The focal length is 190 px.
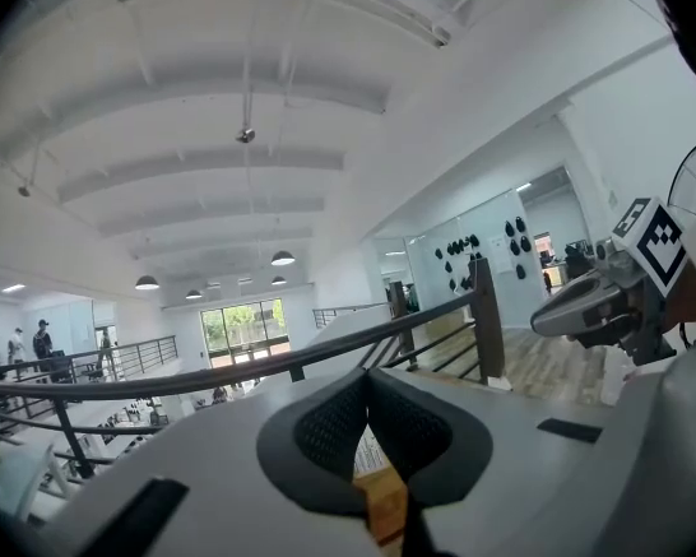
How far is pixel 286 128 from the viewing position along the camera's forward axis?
7.599ft

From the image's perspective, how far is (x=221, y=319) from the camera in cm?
554.3

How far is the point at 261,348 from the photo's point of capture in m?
5.75

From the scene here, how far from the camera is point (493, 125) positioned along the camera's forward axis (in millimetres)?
1033

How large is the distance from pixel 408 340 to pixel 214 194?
4481mm

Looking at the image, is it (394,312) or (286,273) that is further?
(286,273)

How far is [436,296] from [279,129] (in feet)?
14.53

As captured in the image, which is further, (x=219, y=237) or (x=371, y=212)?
(x=219, y=237)

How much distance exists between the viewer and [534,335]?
206.8 cm

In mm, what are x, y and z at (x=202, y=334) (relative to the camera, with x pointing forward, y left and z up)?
(5580, 4928, -1890)

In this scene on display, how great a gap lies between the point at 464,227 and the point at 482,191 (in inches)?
40.88

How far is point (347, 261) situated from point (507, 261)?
10.323 ft

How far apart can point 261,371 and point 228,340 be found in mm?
5980

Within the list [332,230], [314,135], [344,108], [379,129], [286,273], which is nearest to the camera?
[344,108]

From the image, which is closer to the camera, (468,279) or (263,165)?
(263,165)

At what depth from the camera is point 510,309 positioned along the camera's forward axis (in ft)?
8.91

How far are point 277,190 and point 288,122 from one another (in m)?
1.77

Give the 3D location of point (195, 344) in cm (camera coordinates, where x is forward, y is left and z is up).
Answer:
(543.3, 513.4, -222.6)

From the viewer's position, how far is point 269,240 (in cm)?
532.6

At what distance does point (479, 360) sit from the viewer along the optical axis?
1.32 metres

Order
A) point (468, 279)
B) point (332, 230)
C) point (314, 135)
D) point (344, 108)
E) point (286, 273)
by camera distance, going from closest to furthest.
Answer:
point (344, 108) → point (314, 135) → point (468, 279) → point (332, 230) → point (286, 273)

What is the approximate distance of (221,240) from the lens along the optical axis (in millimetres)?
4723

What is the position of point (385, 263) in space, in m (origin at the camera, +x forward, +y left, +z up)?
(4.400, -0.873, 0.357)
